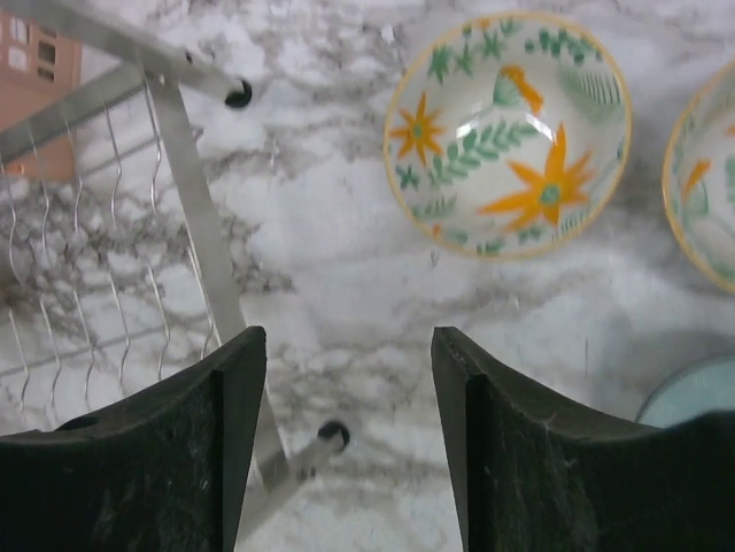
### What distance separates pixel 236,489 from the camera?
0.113 meters

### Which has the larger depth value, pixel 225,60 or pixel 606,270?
pixel 225,60

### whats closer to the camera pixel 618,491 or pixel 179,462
pixel 618,491

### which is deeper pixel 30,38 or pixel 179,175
pixel 30,38

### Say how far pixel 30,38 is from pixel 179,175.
0.207 meters

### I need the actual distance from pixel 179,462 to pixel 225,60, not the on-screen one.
0.335 meters

